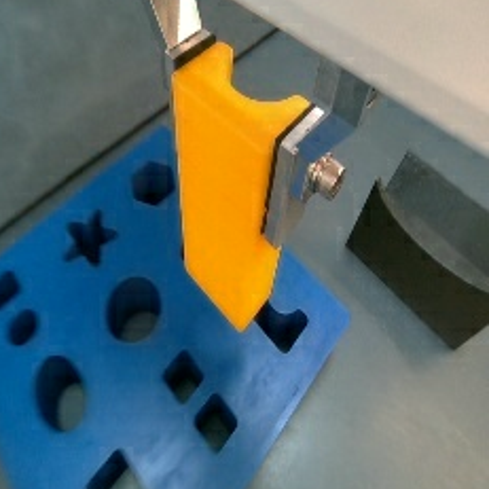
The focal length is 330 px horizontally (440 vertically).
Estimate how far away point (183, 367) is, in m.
0.26
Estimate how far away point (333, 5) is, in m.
0.07
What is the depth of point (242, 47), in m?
0.48
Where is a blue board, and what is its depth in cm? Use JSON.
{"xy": [193, 407], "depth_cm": 22.2}
